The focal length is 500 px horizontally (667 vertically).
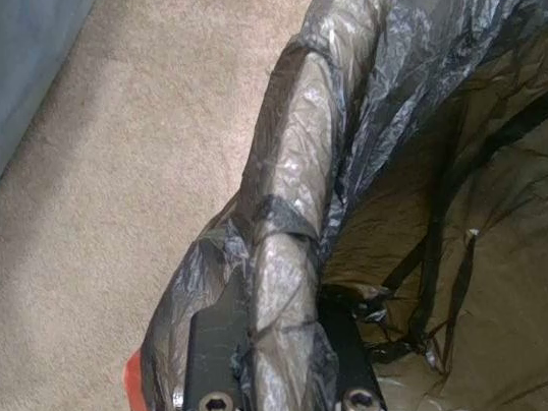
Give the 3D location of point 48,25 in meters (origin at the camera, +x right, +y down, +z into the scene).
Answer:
(-0.258, -0.154, 0.554)

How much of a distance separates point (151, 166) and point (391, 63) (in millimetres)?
559

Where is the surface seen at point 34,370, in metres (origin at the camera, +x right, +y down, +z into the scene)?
(-0.246, 0.127, 0.478)

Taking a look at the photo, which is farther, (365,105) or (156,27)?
(156,27)

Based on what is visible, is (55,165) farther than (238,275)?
Yes

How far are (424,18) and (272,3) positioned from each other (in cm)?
80.6

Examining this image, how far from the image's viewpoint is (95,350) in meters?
0.500

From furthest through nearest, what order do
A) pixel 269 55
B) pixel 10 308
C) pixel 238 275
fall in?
1. pixel 269 55
2. pixel 10 308
3. pixel 238 275

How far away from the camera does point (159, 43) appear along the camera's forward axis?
80.8 centimetres

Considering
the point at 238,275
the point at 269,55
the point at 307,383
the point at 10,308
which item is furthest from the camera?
the point at 269,55

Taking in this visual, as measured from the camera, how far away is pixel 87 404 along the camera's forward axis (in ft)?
1.531

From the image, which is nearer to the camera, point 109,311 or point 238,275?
point 238,275

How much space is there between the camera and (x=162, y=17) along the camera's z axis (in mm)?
848

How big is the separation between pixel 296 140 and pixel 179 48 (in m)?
0.728

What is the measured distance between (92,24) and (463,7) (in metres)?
0.789

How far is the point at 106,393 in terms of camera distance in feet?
1.560

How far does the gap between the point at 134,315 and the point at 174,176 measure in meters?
0.171

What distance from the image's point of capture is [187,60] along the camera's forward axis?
0.791 meters

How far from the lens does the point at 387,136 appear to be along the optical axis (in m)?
0.140

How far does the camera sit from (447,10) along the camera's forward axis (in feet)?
0.437

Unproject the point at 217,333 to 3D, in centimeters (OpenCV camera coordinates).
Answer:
(-1.4, 2.3, 11.6)

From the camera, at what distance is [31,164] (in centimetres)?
63.2
